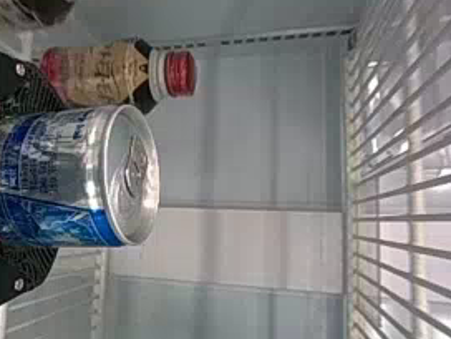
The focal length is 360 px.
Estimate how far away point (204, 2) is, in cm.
34.2
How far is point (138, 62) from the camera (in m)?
0.29
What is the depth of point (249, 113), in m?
0.43
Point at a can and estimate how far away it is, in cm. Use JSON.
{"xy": [35, 180], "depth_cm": 12.0}
